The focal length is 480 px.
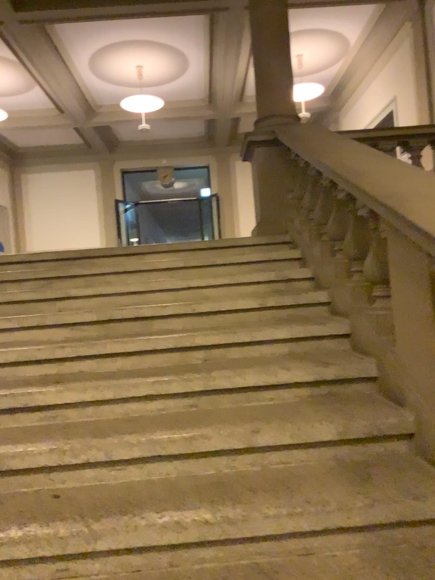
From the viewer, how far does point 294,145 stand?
135 inches

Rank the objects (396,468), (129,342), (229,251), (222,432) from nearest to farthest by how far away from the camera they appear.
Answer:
1. (396,468)
2. (222,432)
3. (129,342)
4. (229,251)

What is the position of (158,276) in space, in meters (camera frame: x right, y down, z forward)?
(-0.39, -0.05, 3.22)

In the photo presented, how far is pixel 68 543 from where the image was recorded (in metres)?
1.40

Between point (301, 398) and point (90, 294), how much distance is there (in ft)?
5.32

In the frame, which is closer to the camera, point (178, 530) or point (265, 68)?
point (178, 530)

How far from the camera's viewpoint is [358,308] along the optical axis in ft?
7.98

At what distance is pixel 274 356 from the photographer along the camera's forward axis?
232 cm

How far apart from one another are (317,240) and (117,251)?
157 centimetres

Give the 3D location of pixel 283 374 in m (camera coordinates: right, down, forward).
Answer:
(0.30, 0.41, 2.16)

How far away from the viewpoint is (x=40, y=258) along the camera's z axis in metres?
3.85

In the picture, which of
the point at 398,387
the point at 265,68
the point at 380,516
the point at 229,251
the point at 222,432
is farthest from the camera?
the point at 265,68

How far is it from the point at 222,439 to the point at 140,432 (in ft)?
1.03

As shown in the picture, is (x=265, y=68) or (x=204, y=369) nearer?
(x=204, y=369)

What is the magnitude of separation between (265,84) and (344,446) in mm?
3472

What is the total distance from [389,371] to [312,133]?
6.41 feet

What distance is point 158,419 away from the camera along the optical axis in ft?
6.20

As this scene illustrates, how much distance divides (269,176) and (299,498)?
120 inches

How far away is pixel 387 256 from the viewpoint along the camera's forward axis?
6.77ft

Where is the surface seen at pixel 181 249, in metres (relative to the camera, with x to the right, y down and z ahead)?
(-0.27, -0.26, 3.64)

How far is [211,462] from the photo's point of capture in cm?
175

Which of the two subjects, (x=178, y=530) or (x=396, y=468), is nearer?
(x=178, y=530)

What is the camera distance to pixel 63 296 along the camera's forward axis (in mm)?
3076
